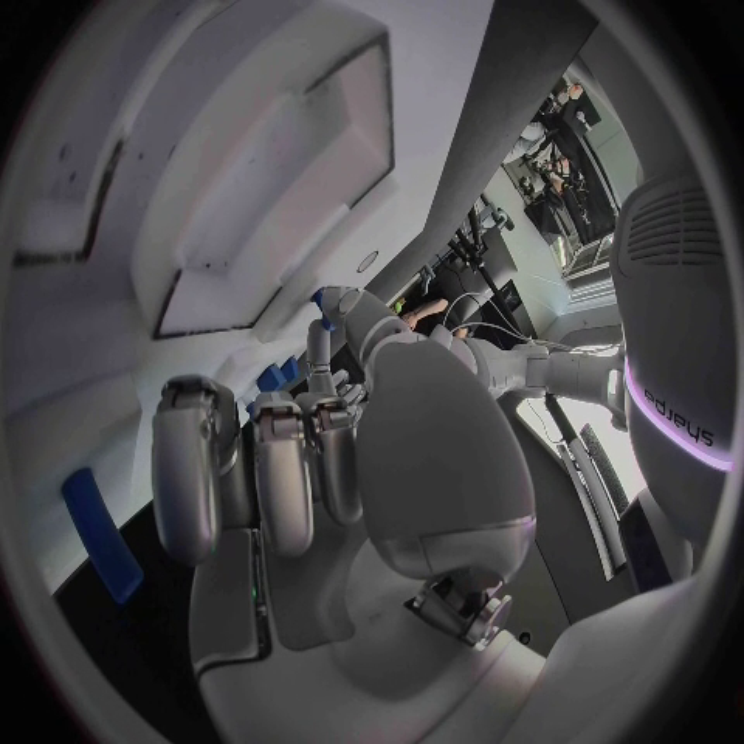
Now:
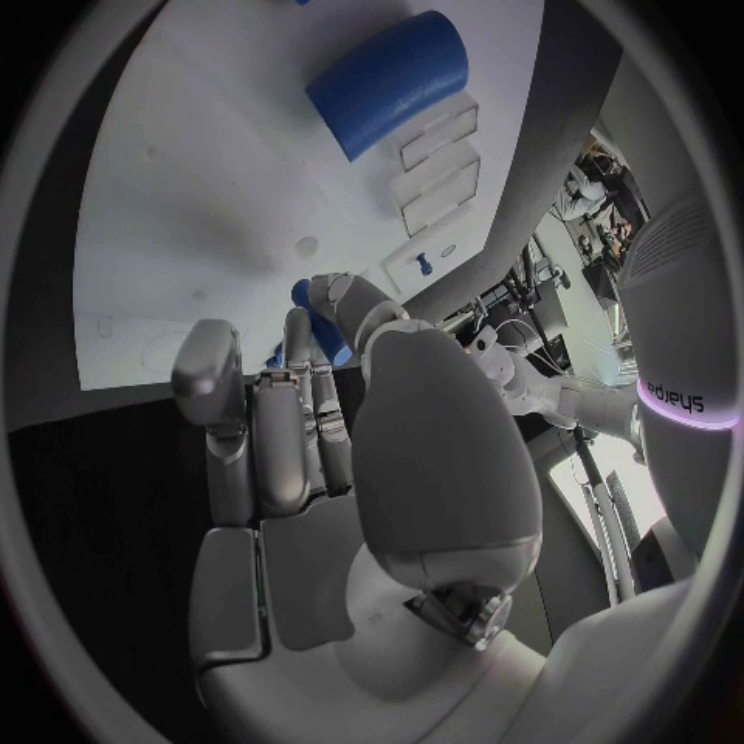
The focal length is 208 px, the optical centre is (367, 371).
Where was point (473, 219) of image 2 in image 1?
[405, 199]
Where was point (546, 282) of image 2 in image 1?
[491, 230]
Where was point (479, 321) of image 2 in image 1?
[427, 283]
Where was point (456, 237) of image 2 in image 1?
[379, 235]
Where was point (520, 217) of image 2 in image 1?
[471, 176]
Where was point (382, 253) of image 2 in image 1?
[239, 327]
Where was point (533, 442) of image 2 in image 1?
hidden
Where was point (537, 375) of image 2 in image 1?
[501, 356]
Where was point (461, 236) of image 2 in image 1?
[387, 230]
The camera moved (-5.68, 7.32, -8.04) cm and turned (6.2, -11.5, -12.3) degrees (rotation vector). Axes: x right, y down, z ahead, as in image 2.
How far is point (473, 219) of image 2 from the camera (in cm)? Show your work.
Same point in image 1: (405, 199)
Lens distortion: too large to triangulate
Estimated depth ≈ 20.1 cm
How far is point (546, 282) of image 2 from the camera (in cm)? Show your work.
Same point in image 1: (491, 230)
Lens distortion: too large to triangulate
Estimated depth ≈ 118.8 cm
